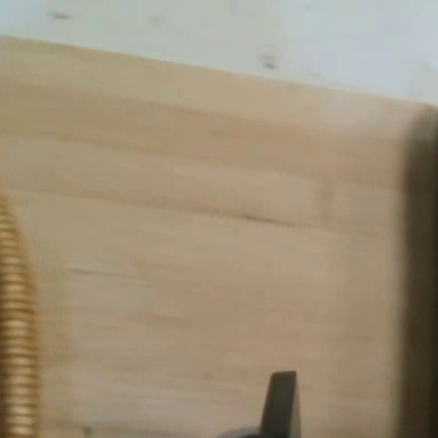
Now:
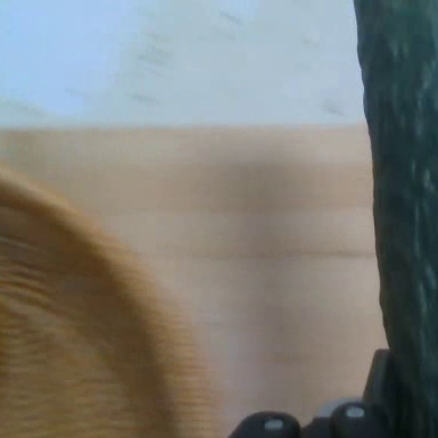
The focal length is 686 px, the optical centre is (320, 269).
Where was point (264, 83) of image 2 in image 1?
[191, 18]
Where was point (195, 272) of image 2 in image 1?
[75, 211]
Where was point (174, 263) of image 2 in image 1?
[52, 197]
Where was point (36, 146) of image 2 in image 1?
out of view
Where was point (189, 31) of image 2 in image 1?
out of view
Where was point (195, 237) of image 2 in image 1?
[82, 171]
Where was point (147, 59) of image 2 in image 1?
out of view
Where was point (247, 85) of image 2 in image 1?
[171, 17]
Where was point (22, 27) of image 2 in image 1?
out of view
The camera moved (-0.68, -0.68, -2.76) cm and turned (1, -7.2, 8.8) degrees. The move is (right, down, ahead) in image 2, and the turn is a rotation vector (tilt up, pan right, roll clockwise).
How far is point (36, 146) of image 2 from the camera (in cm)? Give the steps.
In image 1: out of view, so can't triangulate
Depth ≈ 32.6 cm
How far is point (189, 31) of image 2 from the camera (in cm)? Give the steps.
In image 1: out of view, so can't triangulate
Depth ≈ 36.7 cm
